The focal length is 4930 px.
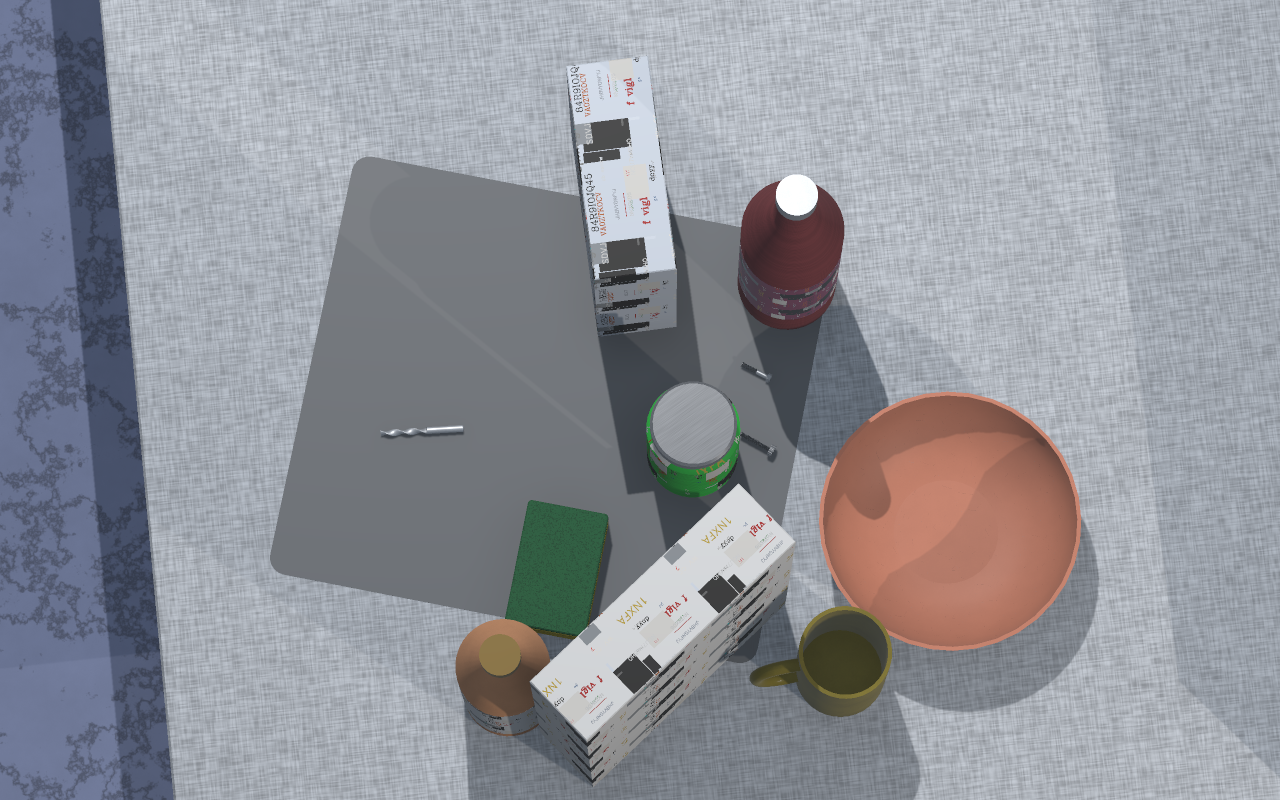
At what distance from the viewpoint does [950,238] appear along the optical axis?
3806mm

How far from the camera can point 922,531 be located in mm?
3761

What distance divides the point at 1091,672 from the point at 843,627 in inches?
7.57

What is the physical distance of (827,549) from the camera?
12.167 feet

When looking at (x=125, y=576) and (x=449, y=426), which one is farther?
(x=125, y=576)

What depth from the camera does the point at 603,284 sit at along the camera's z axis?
3602mm

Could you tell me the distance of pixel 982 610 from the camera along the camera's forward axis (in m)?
3.740

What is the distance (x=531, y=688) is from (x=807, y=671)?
0.259m

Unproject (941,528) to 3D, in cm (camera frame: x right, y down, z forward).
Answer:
(23.0, 9.8, 376.2)

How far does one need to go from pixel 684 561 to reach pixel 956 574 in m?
0.374

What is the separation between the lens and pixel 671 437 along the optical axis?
364.6 centimetres

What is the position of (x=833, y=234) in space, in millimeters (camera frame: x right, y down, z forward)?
(141, -121, 3599)

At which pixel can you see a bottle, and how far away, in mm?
[501, 675], 3535 mm

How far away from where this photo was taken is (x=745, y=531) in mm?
3449

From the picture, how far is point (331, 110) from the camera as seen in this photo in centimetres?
382.7

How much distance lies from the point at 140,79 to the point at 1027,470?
0.751m

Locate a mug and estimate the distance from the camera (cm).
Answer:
[835,662], 374.3 cm

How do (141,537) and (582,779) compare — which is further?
(141,537)
